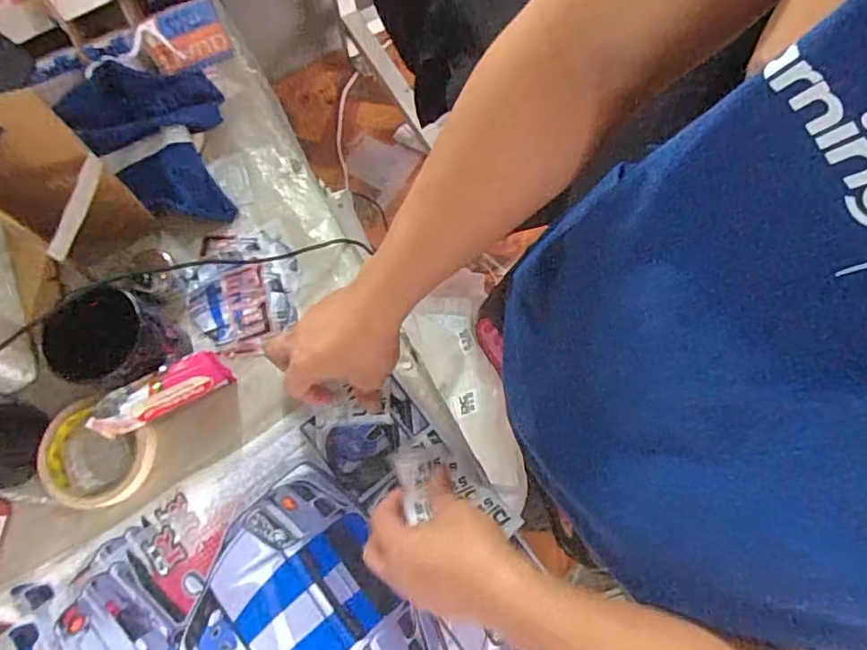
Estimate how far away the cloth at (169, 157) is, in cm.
56.0
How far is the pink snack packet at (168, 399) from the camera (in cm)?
49.0
